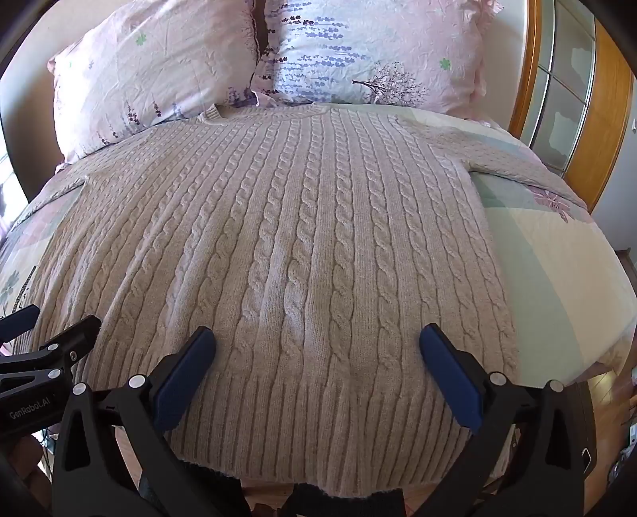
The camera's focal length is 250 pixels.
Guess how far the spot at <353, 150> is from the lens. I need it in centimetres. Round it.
25
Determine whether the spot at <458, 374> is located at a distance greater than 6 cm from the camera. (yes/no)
Yes
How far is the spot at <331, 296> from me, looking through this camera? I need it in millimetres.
127
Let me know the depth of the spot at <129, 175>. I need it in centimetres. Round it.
22
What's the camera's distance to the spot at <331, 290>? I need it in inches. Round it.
5
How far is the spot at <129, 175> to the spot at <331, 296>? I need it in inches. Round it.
11
